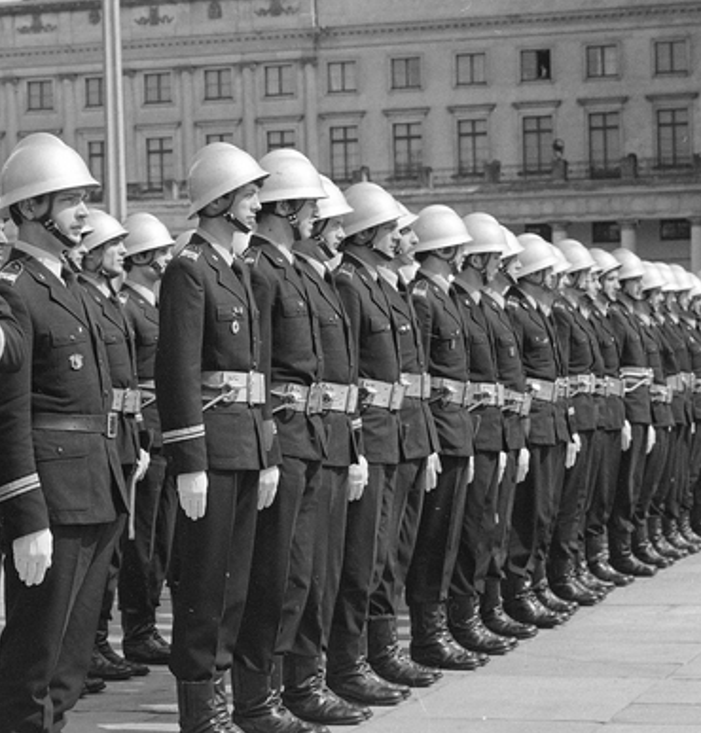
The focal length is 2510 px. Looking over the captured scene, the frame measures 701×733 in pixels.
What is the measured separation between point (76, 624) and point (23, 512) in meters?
0.59

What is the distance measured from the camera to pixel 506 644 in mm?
13010

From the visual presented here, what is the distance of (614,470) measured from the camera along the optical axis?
1664cm

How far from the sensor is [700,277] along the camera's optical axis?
23.1 metres

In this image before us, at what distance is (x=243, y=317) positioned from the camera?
9.47m

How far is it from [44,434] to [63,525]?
300 mm

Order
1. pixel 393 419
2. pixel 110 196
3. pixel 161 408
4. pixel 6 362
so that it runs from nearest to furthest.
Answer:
pixel 6 362 < pixel 161 408 < pixel 393 419 < pixel 110 196

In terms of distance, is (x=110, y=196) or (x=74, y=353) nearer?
(x=74, y=353)

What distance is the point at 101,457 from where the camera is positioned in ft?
26.2

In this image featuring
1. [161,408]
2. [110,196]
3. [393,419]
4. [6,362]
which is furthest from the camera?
[110,196]

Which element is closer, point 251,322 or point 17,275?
point 17,275

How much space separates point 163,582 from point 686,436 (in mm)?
5173

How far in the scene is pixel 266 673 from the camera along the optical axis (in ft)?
32.1

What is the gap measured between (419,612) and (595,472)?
387 cm

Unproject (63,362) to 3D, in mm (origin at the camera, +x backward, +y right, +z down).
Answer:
(-8015, -918, -12)

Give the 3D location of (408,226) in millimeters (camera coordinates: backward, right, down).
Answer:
(-12791, 291, -710)

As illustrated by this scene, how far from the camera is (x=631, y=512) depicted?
17521mm

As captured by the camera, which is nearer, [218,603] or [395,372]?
[218,603]

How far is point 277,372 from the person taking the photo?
32.6 feet

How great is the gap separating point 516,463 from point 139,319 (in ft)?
7.07

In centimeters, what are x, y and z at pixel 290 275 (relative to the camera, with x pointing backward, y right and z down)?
(-997, -24, -36)

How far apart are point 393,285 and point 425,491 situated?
3.51 ft

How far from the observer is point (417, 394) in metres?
11.9
